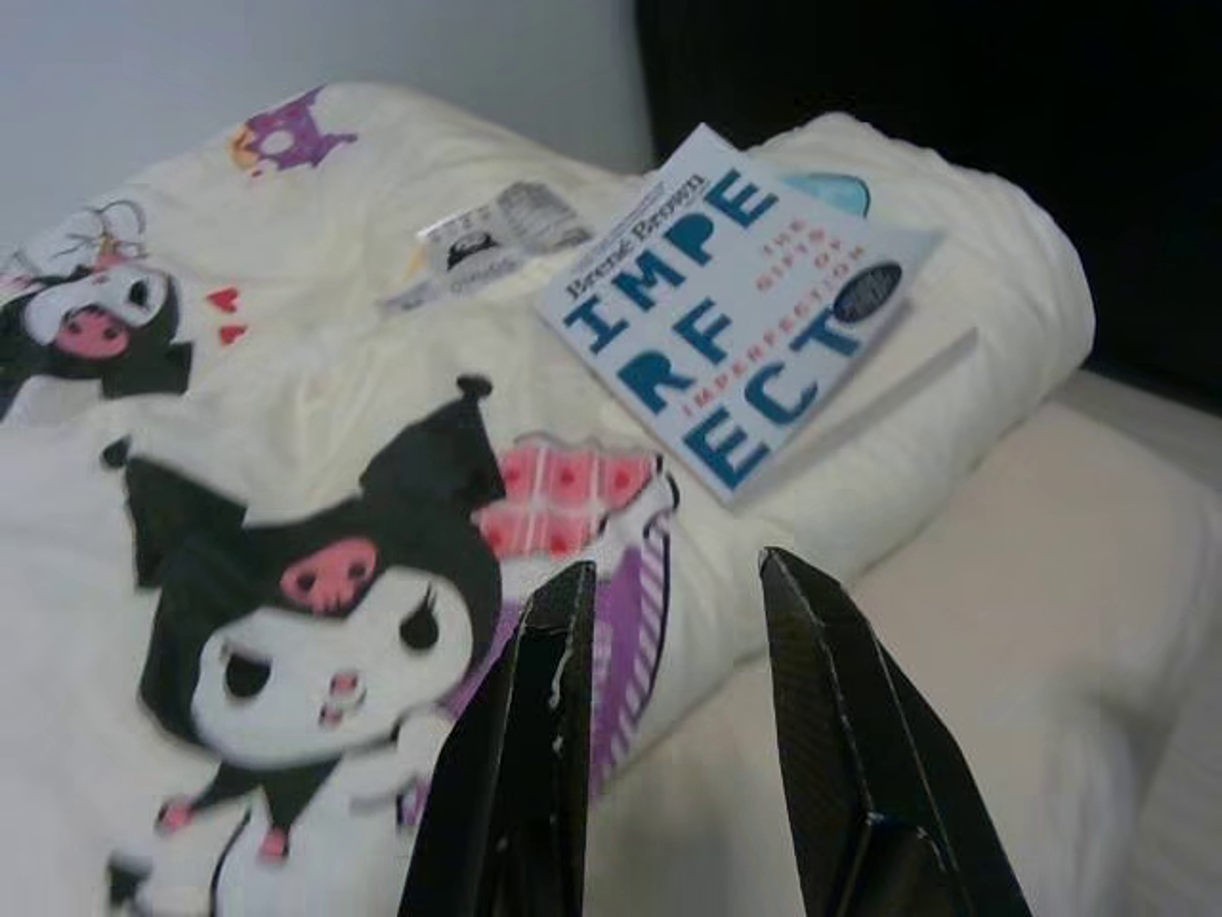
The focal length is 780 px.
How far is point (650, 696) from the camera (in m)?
0.31
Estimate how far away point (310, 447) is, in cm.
37.8
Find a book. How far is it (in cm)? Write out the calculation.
Location: (736, 318)
Edges: (632, 409), (831, 200)
Apparent span = √((831 − 632)² + (409 − 200)²) = 289 px
True span ≈ 14.8 cm
Depth = focal length × true span / apparent span = 780 × 14.8 / 289 = 39.9 cm
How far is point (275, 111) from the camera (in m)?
0.71
